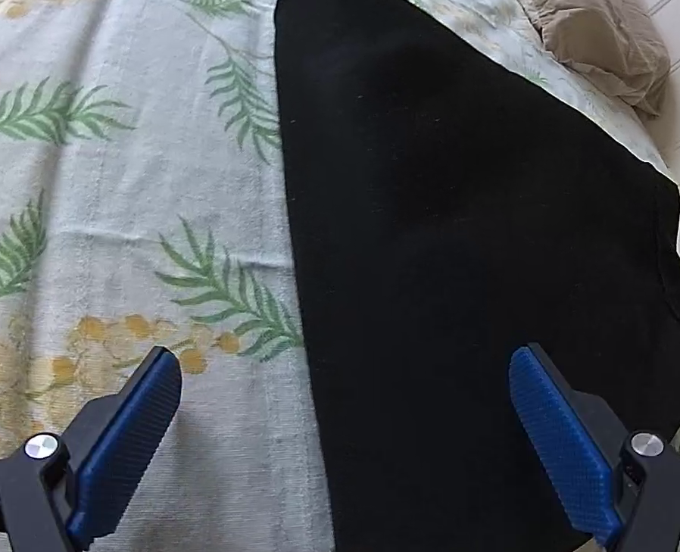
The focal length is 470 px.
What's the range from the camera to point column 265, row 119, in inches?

Estimated at 6.9 inches.

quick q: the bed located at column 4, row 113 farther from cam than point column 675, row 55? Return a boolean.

False

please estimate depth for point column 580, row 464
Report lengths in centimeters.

Around 7.8 centimeters.

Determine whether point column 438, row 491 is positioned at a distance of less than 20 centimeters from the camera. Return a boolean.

True

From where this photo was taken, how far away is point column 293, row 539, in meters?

Roughly 0.120 meters from the viewpoint.

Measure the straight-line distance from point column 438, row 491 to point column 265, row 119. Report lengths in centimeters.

That's roughly 15.1 centimeters.

